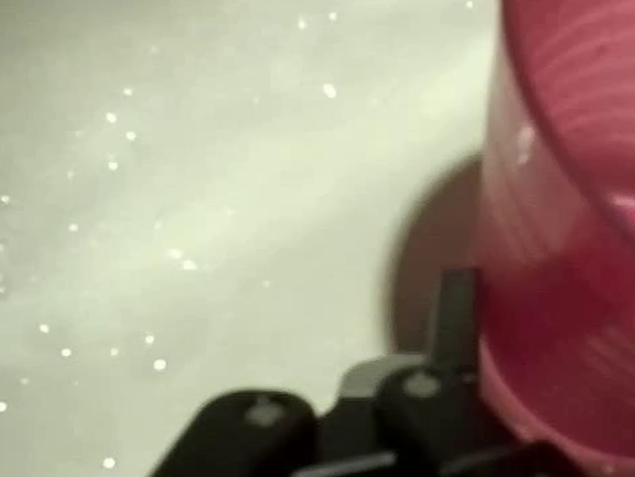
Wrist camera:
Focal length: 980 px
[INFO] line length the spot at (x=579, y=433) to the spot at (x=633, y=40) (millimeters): 61
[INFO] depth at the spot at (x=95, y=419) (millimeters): 161
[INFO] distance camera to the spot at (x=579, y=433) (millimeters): 144
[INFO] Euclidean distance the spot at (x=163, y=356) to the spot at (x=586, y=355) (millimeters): 76
